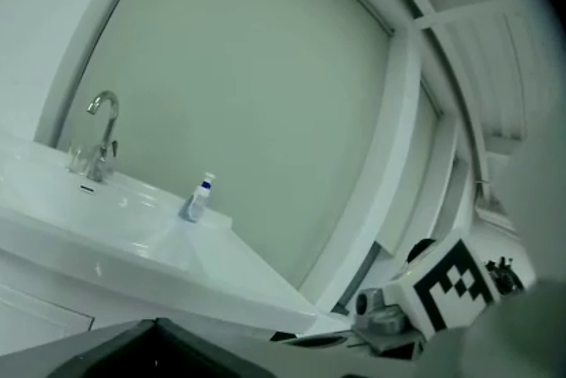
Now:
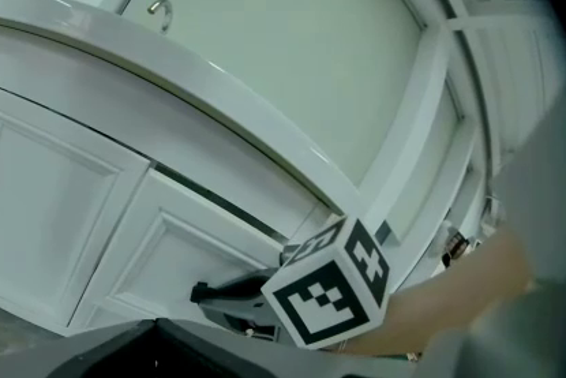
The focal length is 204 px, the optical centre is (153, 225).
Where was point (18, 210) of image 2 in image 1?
out of view
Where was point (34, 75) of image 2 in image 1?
out of view
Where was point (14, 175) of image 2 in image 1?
out of view
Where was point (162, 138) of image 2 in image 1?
[100, 305]
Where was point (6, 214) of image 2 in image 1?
out of view
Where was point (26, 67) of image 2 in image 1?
out of view
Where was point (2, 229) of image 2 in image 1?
out of view
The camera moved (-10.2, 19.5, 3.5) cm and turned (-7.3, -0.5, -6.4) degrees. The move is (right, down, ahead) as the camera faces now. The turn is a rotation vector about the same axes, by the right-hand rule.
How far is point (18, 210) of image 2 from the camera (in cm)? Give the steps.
In image 1: out of view, so can't triangulate
Depth ~ 32.6 cm
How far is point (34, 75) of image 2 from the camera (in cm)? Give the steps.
In image 1: out of view, so can't triangulate
Depth ~ 22.8 cm
